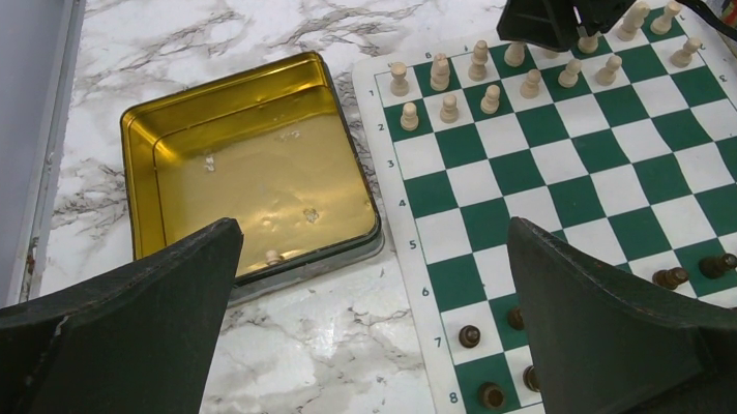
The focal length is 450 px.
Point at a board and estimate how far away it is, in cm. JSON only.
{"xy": [644, 166], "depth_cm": 36.8}
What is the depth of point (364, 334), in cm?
32.9
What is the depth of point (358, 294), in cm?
34.1
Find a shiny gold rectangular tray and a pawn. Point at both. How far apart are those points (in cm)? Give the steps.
Shiny gold rectangular tray: at (239, 152), depth ≈ 39.5 cm
Pawn: at (681, 59), depth ≈ 40.3 cm
Offset in the image plane ≈ 40.6 cm
Depth offset = 40.3 - 39.5 = 0.8 cm
Straight-line distance = sqrt(offset in the image plane^2 + depth offset^2) = sqrt(40.6^2 + 0.8^2) = 40.6 cm
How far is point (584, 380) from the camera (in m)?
0.091
